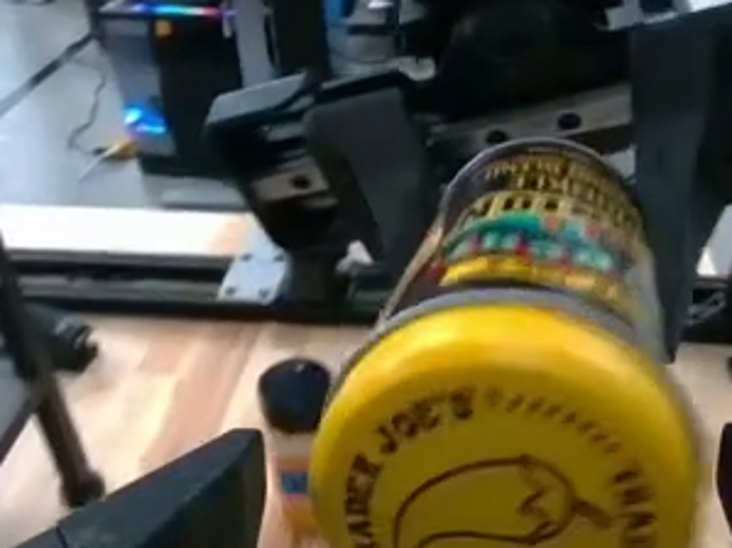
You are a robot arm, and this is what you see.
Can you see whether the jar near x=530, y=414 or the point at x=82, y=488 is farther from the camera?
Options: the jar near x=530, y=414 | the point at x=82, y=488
the point at x=82, y=488
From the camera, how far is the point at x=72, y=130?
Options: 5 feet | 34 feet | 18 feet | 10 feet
10 feet
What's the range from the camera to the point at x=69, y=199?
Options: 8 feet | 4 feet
8 feet
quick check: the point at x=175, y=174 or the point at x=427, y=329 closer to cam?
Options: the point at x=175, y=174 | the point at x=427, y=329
the point at x=427, y=329
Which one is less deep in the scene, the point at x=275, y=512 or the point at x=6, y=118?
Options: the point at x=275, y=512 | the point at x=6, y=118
the point at x=275, y=512
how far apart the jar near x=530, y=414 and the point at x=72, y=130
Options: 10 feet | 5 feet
10 feet
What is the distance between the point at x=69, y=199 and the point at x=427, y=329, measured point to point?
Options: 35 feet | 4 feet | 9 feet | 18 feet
9 feet
